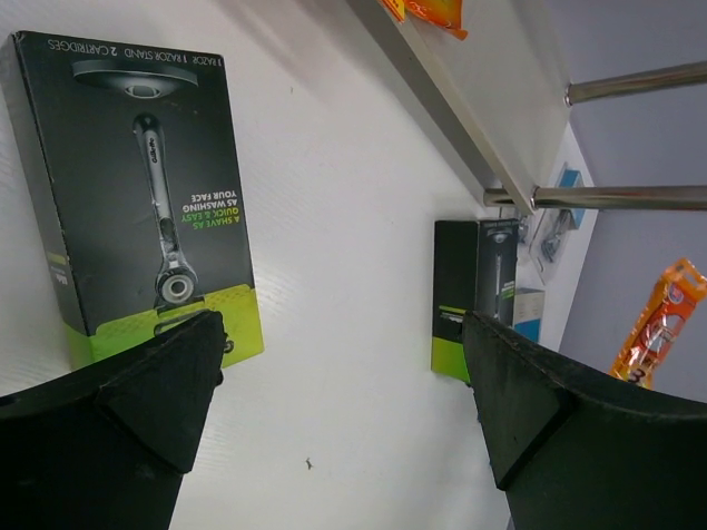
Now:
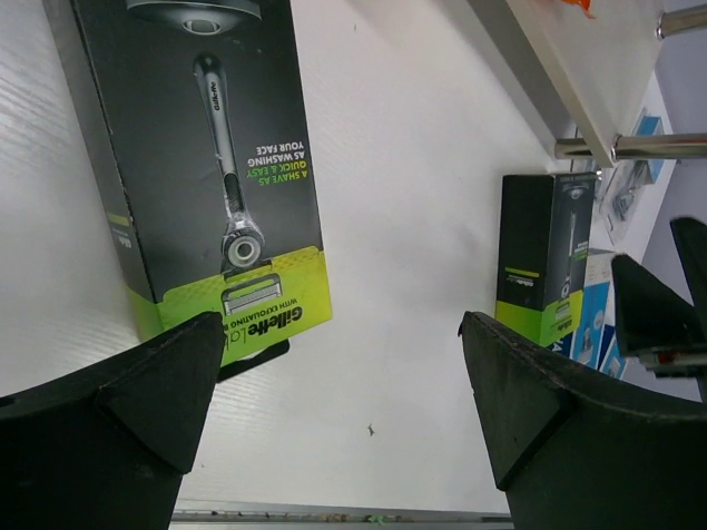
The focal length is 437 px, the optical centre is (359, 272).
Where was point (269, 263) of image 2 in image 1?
[202, 299]
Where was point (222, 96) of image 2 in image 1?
[159, 150]
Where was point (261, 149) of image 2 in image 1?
[195, 197]
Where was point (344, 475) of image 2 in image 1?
[281, 510]
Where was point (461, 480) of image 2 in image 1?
[403, 514]
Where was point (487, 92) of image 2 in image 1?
[417, 147]
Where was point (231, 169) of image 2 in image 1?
[166, 214]
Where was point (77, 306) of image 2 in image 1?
[10, 341]
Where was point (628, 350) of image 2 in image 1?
hidden
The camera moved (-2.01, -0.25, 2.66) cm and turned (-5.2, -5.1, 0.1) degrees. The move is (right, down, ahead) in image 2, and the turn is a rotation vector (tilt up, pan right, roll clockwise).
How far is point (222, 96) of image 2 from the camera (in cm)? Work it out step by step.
Match in image 1: (159, 150)
Lens distortion: small
Without the rotation = (159, 150) rotated by (5.2, 5.1, -0.1) degrees = (199, 112)
Shift in x = 199 - 222 = -23 px
Pixels from centre = 199 - 359 = -160 px
Depth = (focal length * move right - pixels from centre * move ahead) / shift = (437 * (-2.01) - (-160) * 2.66) / (-23) = (-878.37 - (-425.6)) / (-23) = -452.77 / (-23) = 19.7 cm
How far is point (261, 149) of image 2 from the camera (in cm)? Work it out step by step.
Match in image 1: (195, 197)
Lens distortion: small
Without the rotation = (195, 197) rotated by (5.2, 5.1, -0.1) degrees = (235, 158)
Shift in x = 235 - 261 = -26 px
Pixels from centre = 235 - 359 = -124 px
Depth = (focal length * move right - pixels from centre * move ahead) / shift = (437 * (-2.01) - (-124) * 2.66) / (-26) = (-878.37 - (-329.84)) / (-26) = -548.53 / (-26) = 21.1 cm
